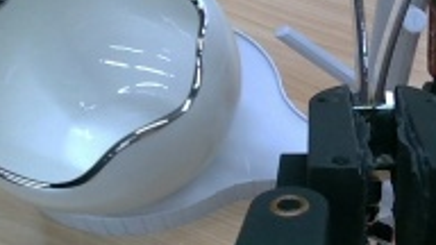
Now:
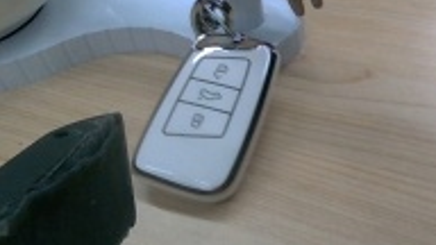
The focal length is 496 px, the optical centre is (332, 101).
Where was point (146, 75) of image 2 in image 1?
hidden
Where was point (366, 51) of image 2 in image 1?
out of view
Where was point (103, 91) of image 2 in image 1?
hidden
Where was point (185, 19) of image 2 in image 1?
hidden
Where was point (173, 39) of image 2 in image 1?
hidden
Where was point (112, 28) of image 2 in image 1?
[257, 179]
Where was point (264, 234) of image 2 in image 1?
out of view
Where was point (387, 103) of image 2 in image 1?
out of view
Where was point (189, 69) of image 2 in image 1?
out of view
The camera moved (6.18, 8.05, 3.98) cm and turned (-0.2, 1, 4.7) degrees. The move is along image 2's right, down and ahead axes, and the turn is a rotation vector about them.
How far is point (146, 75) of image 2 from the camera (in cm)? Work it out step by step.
Same point in image 1: hidden, so can't triangulate
Estimated depth ≈ 23.3 cm
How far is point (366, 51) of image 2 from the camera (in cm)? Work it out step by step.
Same point in image 1: out of view, so can't triangulate
Estimated depth ≈ 24.7 cm
